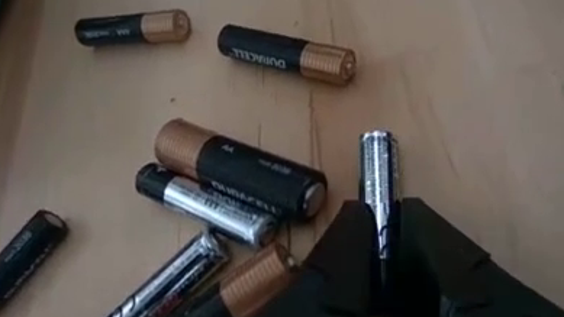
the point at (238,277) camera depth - 10.8 centimeters
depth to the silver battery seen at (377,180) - 10.8 centimeters
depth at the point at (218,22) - 15.5 centimeters
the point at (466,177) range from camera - 10.7 centimeters
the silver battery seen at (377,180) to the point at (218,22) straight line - 8.1 centimeters
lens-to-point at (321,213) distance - 11.7 centimeters
